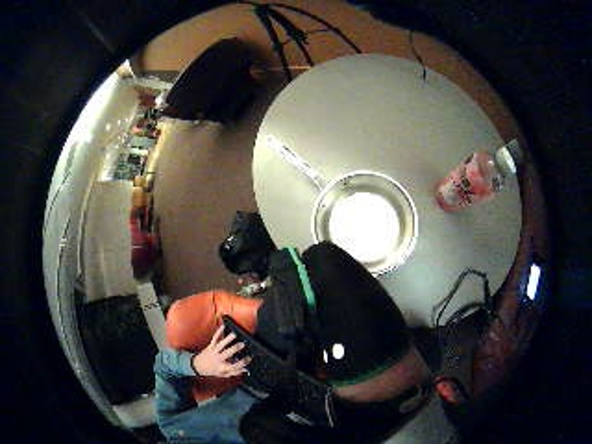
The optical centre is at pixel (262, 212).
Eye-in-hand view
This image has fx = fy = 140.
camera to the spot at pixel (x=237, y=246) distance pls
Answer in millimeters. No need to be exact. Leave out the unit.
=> 861
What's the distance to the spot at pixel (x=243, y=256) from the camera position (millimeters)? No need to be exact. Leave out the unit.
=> 869
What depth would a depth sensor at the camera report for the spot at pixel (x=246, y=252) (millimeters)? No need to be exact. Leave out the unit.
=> 862
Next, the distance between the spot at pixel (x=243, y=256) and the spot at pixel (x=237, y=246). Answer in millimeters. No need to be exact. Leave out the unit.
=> 70
